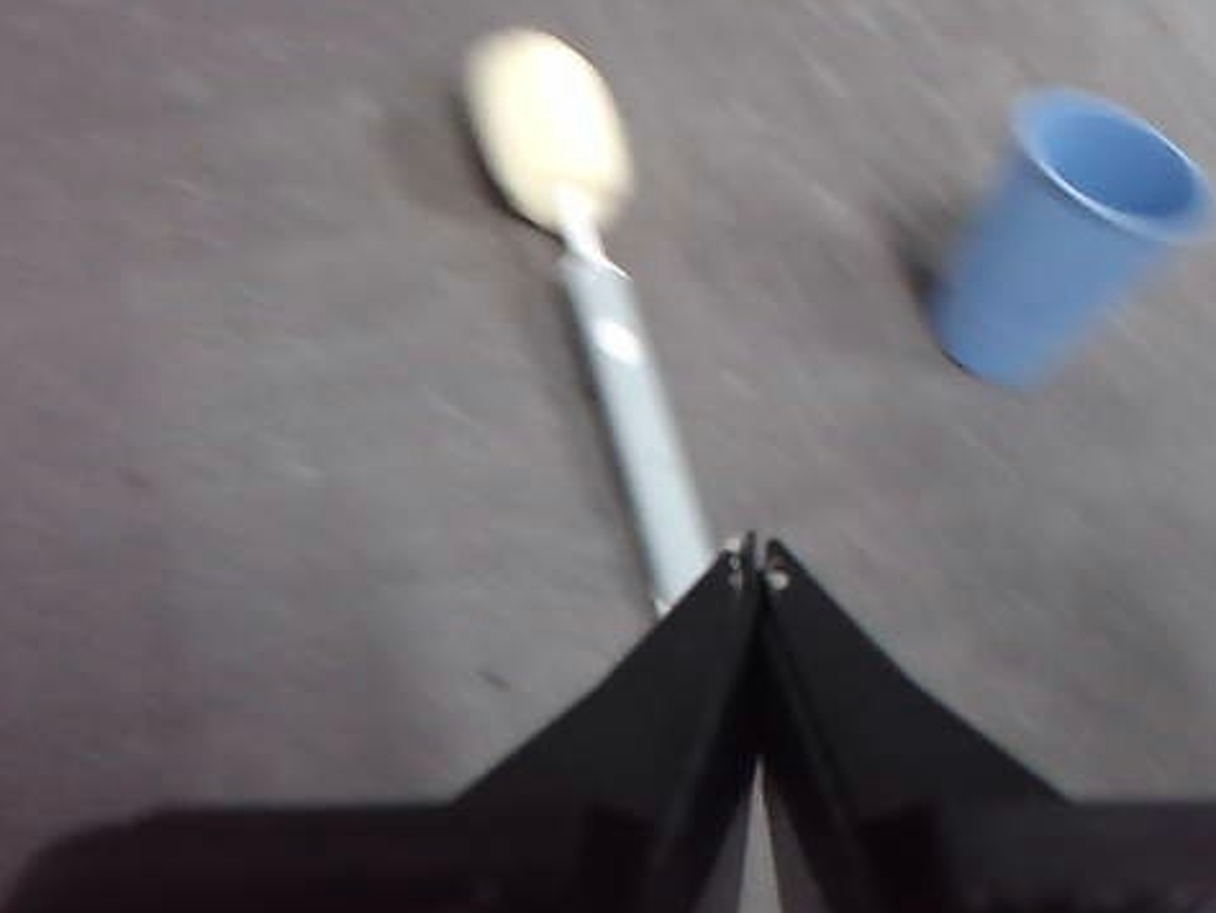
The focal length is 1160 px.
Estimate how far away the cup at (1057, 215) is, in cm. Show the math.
Actual size ≈ 12.0 cm
Opposite edges: (934, 325), (1153, 132)
Size in the image = √((1153 − 934)² + (325 − 132)²) = 292 px
Distance from the camera = focal length × actual size / size in the image = 1160 × 12.0 / 292 = 47.7 cm
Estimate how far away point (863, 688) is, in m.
0.10
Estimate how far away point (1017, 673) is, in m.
0.41
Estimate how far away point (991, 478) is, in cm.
46.8
